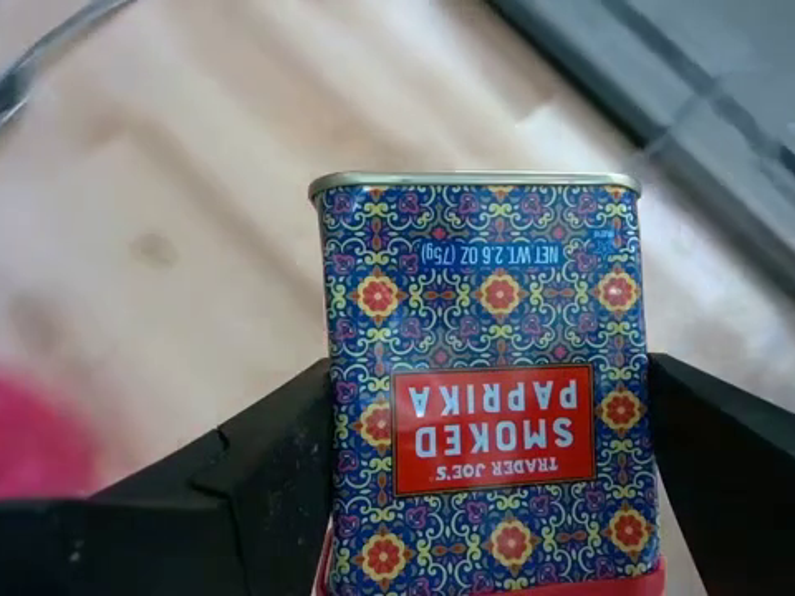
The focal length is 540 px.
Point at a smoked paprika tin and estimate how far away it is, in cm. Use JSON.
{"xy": [497, 485], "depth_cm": 9.1}
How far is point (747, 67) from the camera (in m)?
0.419
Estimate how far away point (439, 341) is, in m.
0.093
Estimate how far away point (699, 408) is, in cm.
8.3
